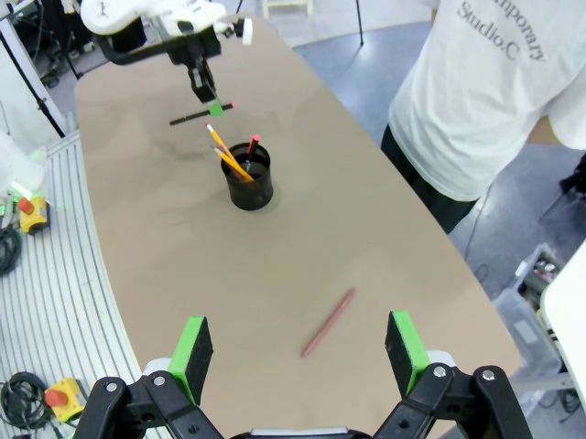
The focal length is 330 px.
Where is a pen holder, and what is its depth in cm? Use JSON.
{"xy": [249, 196], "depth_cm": 56.7}
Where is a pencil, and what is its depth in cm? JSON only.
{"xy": [351, 293], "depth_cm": 54.2}
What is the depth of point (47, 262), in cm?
69.3
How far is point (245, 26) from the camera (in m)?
0.472
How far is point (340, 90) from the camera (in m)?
2.070
